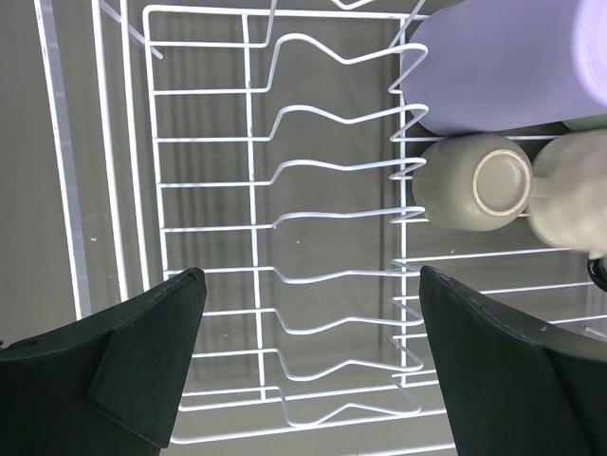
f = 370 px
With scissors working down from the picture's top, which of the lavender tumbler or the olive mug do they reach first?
the lavender tumbler
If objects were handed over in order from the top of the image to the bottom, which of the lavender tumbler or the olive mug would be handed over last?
the olive mug
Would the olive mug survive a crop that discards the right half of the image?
no
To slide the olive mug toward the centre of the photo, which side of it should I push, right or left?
right
